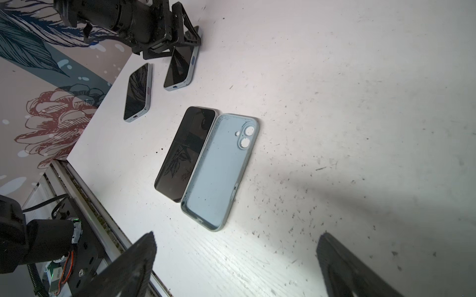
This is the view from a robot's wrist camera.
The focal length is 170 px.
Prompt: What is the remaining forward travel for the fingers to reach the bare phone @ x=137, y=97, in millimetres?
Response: Around 339 mm

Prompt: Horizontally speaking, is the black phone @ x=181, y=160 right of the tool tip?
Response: Nope

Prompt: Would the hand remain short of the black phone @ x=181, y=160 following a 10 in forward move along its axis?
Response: Nope

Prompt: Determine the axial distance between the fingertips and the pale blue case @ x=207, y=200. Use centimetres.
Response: Around 11.3 cm

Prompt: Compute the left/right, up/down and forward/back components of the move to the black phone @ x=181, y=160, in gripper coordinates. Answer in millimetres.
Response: Left: 88 mm, down: 54 mm, forward: 171 mm

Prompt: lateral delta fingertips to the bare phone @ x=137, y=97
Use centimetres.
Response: Left: 22.8 cm

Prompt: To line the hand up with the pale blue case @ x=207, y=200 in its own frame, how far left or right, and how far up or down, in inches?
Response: Left: 1.5 in, down: 3.1 in

